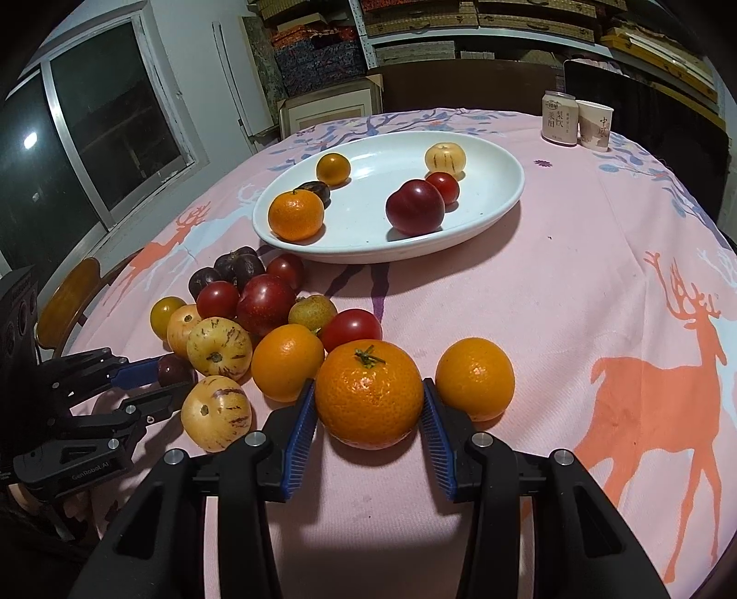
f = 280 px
1. Ranking the point at [599, 409] and the point at [319, 82] by distance from the camera, which comes out farther?
The point at [319, 82]
2. Distance of the point at [561, 398] from the lens? Measure in inches. A rough figure will do. Spell it out.
Four inches
3. What's the depth of the point at [424, 262] in this frame? Measure in inches. A rough figure will do. Spell it out.
Eight inches
4. Estimate depth: the point at [175, 285]. Measure in inches. A rough figure will do. Spell it out.
Ten inches
5. Would the point at [406, 457] be more than 9.7 inches from the camera in this shot? Reply YES or NO.
NO
